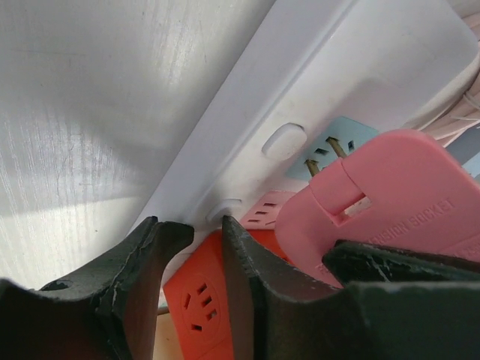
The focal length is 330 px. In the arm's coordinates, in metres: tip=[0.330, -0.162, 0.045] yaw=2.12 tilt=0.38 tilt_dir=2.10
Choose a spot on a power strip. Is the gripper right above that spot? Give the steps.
Power strip: at (325, 69)
Where the gripper would land: (190, 220)
Gap right in the image ~ 0.041 m
Gap up in the image ~ 0.072 m
Image right, in the arm's axes = (cos(yaw), sin(yaw)) = (cos(2.12), sin(2.12)) = (-0.522, 0.853)
Image up, in the arm's axes = (-sin(yaw), cos(yaw)) = (-0.853, -0.522)
Move = gap right * image right + gap up * image up = 0.041 * (-0.522, 0.853) + 0.072 * (-0.853, -0.522) = (-0.083, -0.003) m
Target = tip + move = (0.330, -0.162) + (-0.083, -0.003) = (0.247, -0.165) m
Length of the move = sqrt((-0.083)**2 + (-0.003)**2) = 0.083 m
Lined up (within 0.02 m)? 0.083 >= 0.02, so no
